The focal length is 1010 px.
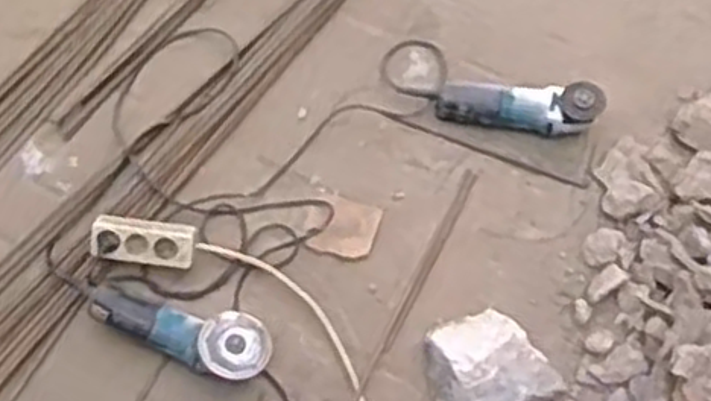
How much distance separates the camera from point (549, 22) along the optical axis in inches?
69.90

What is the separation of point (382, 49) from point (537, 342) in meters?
0.567

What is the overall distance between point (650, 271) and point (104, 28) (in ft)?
3.233

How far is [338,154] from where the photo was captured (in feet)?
5.484

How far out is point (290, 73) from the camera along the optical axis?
5.623 ft

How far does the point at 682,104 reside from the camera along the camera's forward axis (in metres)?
1.678

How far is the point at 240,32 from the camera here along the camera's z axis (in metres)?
1.739

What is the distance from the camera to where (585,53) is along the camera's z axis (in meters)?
1.742

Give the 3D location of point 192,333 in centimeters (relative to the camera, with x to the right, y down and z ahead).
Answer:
(-24.0, 19.5, 146.7)

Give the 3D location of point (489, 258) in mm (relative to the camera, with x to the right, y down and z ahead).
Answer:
(209, 91, 1597)

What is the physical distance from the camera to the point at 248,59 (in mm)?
1717

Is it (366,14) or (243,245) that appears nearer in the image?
(243,245)

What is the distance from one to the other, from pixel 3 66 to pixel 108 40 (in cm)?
18.7

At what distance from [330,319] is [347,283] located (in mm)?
64

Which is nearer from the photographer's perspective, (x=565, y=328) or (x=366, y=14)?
(x=565, y=328)

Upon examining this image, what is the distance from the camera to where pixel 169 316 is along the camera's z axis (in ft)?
4.803

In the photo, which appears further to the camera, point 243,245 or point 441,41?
point 441,41

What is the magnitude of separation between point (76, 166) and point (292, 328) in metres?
0.449

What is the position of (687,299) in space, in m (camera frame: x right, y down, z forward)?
(0.468, 0.141, 1.467)

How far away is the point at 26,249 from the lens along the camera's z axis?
1.571 m

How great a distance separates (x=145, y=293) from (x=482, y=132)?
611mm
